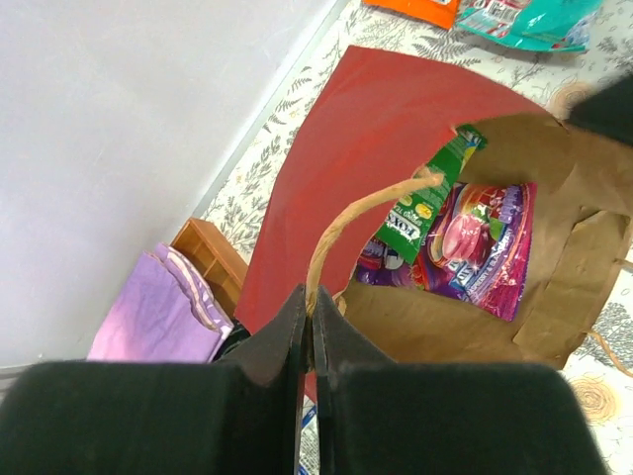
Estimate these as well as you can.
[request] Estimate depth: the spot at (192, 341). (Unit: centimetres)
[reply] about 44.8 cm
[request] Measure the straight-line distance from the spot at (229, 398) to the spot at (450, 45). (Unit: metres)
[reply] about 0.524 m
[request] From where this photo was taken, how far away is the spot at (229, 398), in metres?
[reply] about 0.032 m
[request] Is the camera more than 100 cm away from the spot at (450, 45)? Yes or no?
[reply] no
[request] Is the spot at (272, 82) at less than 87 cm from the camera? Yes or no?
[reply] yes
